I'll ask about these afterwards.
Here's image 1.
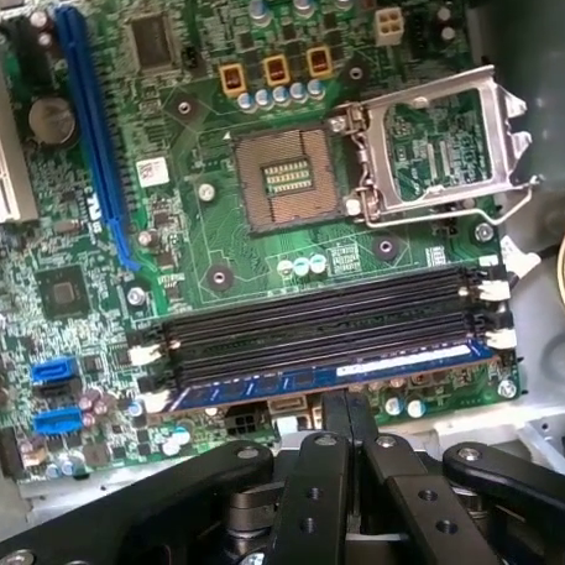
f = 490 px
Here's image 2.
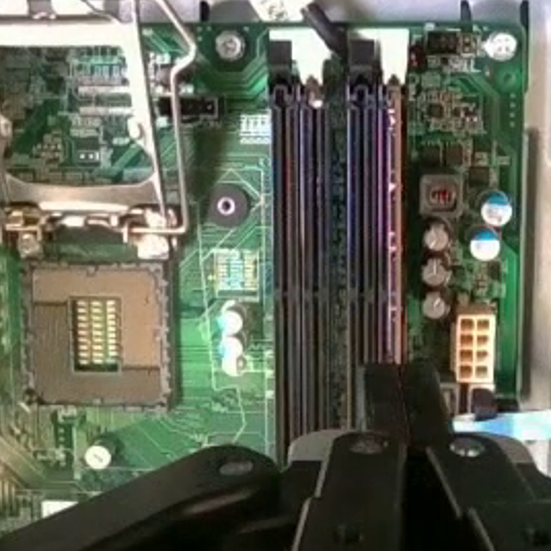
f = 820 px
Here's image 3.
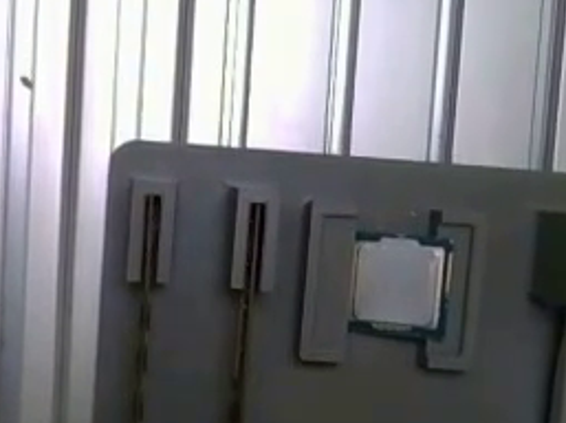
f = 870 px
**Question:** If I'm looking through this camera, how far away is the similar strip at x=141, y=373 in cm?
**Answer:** 32.2 cm.

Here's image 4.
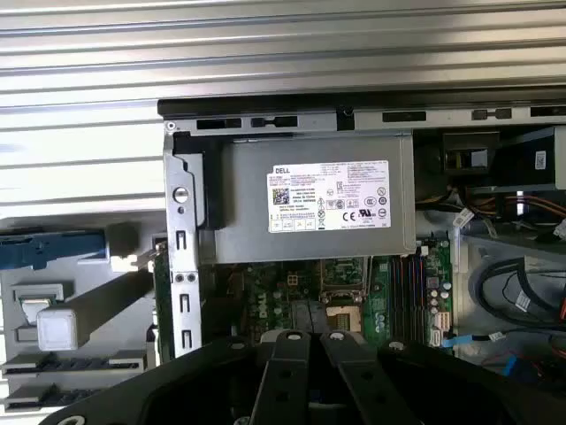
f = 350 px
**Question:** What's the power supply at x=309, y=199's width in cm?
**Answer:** 7.7 cm.

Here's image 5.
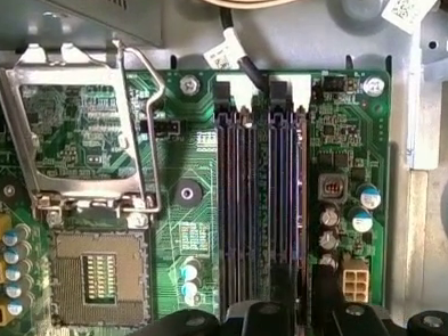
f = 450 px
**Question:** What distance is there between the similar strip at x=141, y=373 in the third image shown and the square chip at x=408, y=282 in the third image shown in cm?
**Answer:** 10.3 cm.

